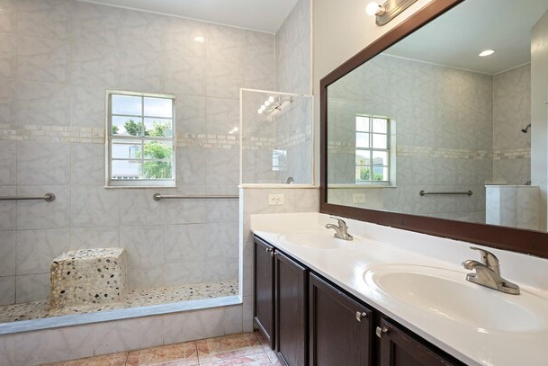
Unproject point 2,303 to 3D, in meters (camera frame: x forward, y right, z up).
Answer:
(2.37, -2.45, -1.09)

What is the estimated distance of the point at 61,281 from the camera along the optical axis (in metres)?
2.22

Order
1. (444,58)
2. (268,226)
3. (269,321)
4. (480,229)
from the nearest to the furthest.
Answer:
(480,229), (444,58), (269,321), (268,226)

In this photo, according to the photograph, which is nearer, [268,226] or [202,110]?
[268,226]

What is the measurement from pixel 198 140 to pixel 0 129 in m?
1.73

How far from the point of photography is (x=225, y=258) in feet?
9.87

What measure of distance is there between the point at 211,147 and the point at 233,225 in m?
0.91

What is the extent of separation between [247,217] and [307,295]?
91 centimetres

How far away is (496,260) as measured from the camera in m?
0.90

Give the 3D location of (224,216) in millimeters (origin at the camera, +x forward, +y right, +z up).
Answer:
(3014, -559, -375)

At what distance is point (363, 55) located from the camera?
1.67m

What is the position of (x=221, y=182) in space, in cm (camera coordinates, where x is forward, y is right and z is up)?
(299, -58, 1)

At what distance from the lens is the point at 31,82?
244 cm

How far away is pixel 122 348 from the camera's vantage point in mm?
1838

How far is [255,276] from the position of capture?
2.03 meters

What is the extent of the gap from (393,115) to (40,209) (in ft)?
10.1

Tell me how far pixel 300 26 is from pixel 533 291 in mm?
2549

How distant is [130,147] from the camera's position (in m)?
2.78

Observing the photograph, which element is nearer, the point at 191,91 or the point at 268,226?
the point at 268,226

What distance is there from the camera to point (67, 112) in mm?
2537

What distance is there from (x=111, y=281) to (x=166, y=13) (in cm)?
271

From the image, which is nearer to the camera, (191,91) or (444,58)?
(444,58)

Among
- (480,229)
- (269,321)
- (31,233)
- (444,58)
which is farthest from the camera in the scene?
(31,233)
